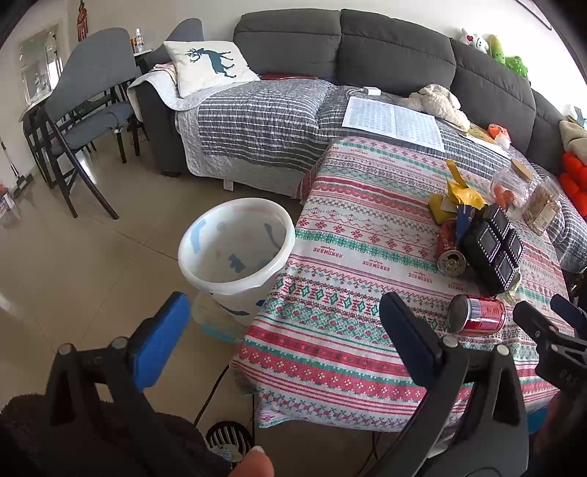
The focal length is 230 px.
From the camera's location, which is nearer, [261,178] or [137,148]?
[261,178]

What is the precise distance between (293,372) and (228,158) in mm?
721

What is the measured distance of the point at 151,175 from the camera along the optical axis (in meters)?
1.025

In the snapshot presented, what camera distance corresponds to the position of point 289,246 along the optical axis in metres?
0.311

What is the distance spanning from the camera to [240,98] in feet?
2.104

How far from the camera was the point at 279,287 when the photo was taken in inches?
10.84

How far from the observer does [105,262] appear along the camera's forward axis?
0.662m

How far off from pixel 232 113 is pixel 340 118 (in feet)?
1.107

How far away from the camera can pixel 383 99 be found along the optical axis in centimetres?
72.1

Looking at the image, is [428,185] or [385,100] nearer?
[428,185]

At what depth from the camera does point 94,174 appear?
3.662 feet

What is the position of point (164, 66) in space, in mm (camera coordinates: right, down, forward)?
(-483, -662, 628)

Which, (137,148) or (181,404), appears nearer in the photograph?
(181,404)

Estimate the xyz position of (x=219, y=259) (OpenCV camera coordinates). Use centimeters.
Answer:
(-13.0, 5.7, 43.5)

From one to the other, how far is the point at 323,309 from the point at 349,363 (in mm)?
71

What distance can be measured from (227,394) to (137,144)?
145.3cm

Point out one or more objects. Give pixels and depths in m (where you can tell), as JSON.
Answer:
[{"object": "red can", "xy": [477, 314]}, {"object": "white trash bin", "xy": [235, 250], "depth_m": 0.455}, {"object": "small fan", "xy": [228, 440]}]

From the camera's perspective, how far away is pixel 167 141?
81.5cm
